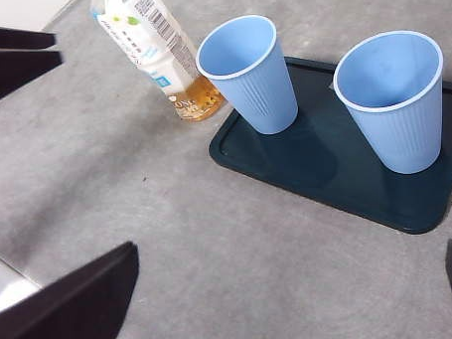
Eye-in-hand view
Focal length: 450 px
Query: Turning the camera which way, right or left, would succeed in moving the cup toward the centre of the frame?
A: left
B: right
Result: B
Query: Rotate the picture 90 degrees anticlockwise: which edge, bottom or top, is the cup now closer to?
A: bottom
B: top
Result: B
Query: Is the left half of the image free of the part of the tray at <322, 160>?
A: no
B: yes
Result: B
